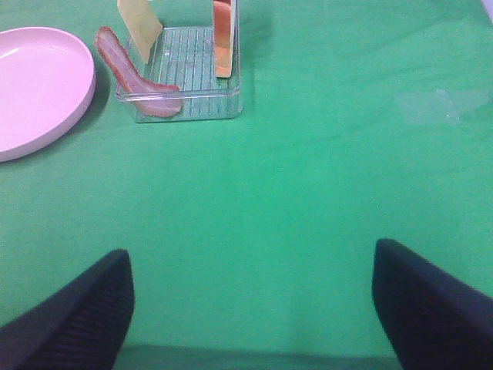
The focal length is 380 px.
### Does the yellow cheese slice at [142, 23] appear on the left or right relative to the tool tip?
Left

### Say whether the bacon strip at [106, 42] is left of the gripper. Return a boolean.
True

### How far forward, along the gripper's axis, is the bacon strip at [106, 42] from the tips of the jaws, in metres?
0.30 m

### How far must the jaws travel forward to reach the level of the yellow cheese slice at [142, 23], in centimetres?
41 cm

